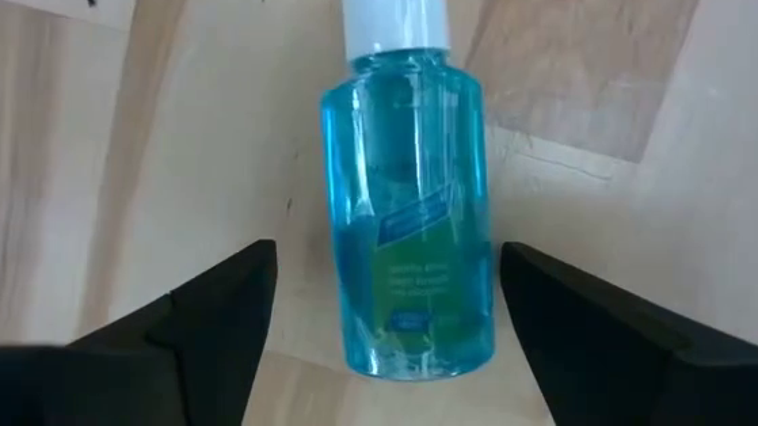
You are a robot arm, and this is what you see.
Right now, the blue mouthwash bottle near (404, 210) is 2.5 cm from the gripper tips.
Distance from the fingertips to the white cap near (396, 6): 5.8 cm.
